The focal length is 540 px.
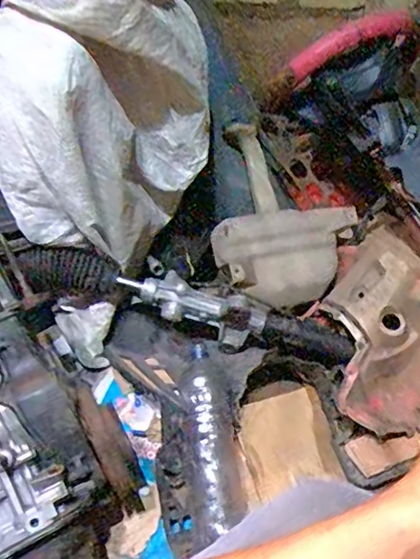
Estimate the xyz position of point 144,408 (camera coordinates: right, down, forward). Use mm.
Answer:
(-117, 233, 987)

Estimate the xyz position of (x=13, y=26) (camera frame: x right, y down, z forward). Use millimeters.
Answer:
(-268, -347, 773)

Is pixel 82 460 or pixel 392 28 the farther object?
pixel 392 28

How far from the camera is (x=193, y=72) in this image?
855 mm

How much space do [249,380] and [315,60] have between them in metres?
0.61

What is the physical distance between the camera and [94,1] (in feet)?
2.44

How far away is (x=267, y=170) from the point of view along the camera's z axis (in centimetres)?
115.1

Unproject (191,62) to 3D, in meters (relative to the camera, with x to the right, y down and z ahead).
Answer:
(-0.026, -0.336, 0.850)

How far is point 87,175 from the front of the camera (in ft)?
2.82

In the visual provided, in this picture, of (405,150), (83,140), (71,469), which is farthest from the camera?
(405,150)

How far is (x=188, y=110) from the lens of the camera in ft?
2.97

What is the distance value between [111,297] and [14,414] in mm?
361

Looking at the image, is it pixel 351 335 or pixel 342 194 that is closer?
pixel 351 335

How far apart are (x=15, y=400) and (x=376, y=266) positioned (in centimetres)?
63.6

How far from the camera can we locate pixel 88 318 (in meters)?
1.03

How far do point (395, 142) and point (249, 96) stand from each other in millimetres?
310

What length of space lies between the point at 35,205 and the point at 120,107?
20.9cm

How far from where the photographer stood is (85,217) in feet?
2.98

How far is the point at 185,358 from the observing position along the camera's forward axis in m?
1.09

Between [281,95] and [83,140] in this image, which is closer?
[83,140]

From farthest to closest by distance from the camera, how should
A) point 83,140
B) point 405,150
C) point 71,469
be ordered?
1. point 405,150
2. point 83,140
3. point 71,469

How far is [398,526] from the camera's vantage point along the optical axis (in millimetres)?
311

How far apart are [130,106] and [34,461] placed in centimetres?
52.8
